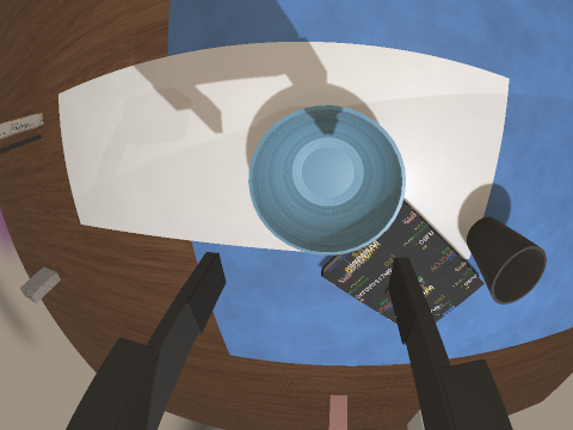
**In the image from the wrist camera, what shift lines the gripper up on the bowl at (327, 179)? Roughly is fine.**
Right 0.01 m and up 0.00 m

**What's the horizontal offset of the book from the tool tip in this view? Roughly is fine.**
Right 0.12 m

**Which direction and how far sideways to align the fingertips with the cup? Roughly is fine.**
Right 0.17 m

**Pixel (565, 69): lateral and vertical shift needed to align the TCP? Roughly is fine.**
Right 0.29 m and up 0.16 m

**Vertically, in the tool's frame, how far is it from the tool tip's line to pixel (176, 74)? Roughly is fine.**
Up 0.11 m

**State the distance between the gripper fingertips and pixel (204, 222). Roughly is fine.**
Approximately 0.20 m

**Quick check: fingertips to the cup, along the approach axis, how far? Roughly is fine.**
Approximately 0.07 m

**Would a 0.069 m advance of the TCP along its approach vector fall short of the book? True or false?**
True

